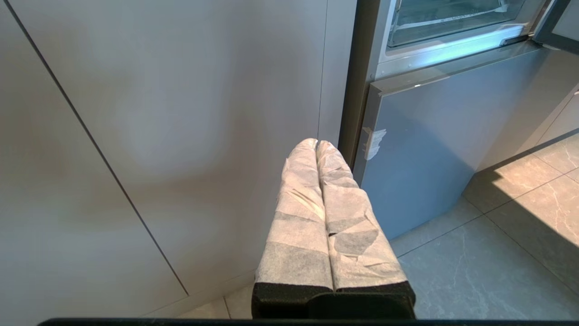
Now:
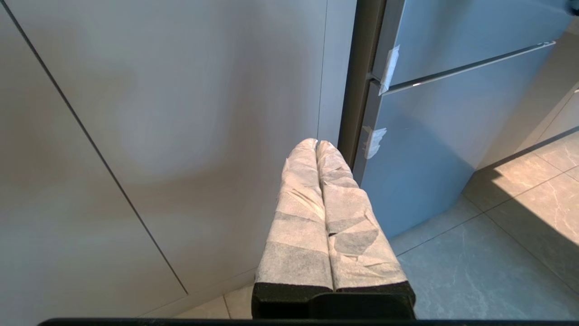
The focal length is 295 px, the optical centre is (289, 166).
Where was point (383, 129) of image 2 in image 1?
[383, 130]
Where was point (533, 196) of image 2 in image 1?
[534, 198]
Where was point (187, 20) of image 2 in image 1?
[189, 21]
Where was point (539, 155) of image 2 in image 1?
[540, 156]
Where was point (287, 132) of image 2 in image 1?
[287, 133]
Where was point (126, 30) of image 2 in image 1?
[129, 31]
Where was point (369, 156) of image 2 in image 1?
[369, 158]
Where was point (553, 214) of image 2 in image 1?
[553, 216]
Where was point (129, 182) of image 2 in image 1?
[131, 182]
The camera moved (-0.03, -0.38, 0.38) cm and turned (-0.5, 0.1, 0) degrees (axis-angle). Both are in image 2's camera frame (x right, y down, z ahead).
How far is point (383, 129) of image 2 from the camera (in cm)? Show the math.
Same point in image 1: (383, 130)
Lens distortion: small
Without the rotation = (383, 130) rotated by (0.5, -0.1, 0) degrees = (383, 127)
Shift in y = 127 - 129 = -2 px, too small to triangulate
Depth ~ 71.4 cm
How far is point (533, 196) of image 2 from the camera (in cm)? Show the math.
Same point in image 1: (534, 198)
Lens distortion: small
Without the rotation = (534, 198) rotated by (0.5, -0.1, 0) degrees = (533, 195)
Shift in y = 195 - 196 = -1 px, too small to triangulate
Depth ~ 144.0 cm
